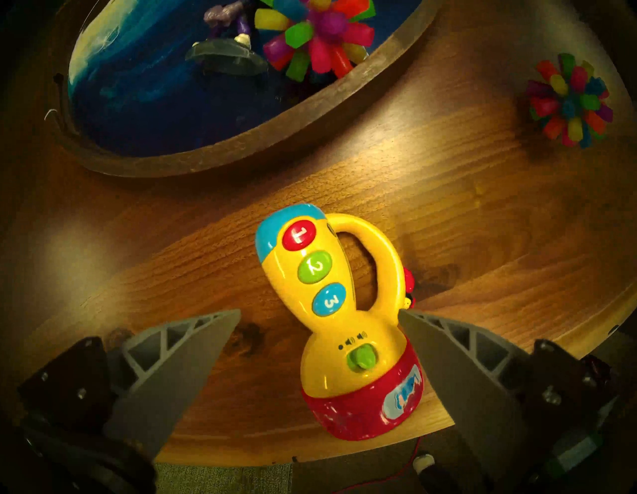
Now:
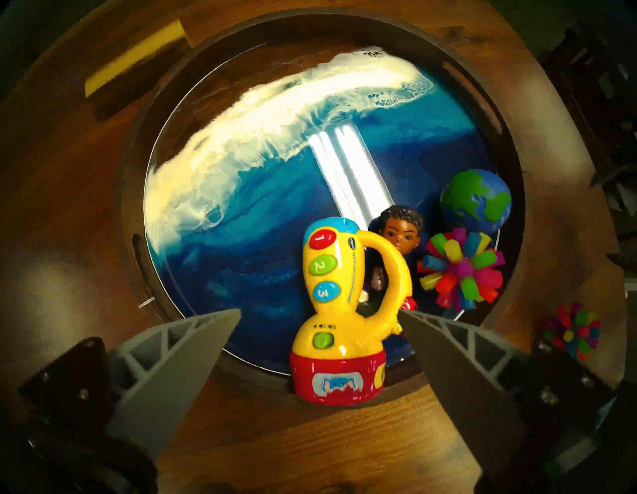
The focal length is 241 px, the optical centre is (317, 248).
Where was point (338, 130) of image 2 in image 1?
out of view
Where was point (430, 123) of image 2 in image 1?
out of view
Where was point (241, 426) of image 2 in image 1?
[131, 242]
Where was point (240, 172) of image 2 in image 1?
out of view
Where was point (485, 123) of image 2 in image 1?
out of view
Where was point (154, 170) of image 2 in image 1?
[83, 29]
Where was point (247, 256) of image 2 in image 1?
[131, 53]
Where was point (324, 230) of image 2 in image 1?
moved
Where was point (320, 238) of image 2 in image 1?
moved
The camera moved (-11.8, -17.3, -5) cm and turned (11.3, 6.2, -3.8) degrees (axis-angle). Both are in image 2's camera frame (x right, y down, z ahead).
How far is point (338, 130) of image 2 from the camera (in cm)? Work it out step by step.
Match in image 1: out of view, so can't triangulate
Estimated depth ~ 25.6 cm
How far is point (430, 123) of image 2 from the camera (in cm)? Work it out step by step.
Match in image 1: out of view, so can't triangulate
Estimated depth ~ 25.9 cm
